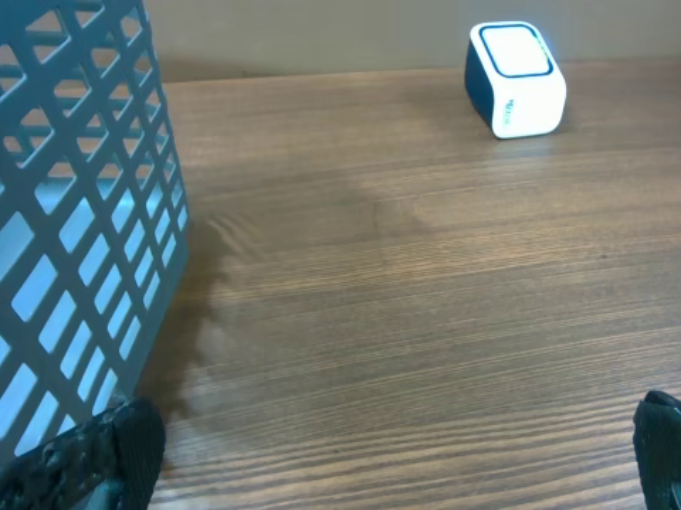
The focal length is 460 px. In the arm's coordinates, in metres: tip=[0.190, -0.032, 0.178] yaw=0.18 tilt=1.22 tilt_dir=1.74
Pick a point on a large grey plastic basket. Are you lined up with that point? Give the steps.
Large grey plastic basket: pixel (67, 217)
Where the gripper would land if it went straight down: below the picture
Offset right in the picture ≈ -0.141 m
Offset up in the picture ≈ 0.105 m
Picture right, in the arm's axes = (cos(yaw), sin(yaw)) = (cos(0.18), sin(0.18)) = (0.984, 0.179)
Picture up, in the arm's axes = (-sin(yaw), cos(yaw)) = (-0.179, 0.984)
Move = offset right × picture right + offset up × picture up = -0.141 × (0.984, 0.179) + 0.105 × (-0.179, 0.984) = (-0.158, 0.078) m
Target = tip + move = (0.190, -0.032) + (-0.158, 0.078) = (0.032, 0.046) m
Length of the move = √((-0.158)² + 0.078²) = 0.176 m
Lined up (within 0.02 m)? 0.176 ≥ 0.02, so no
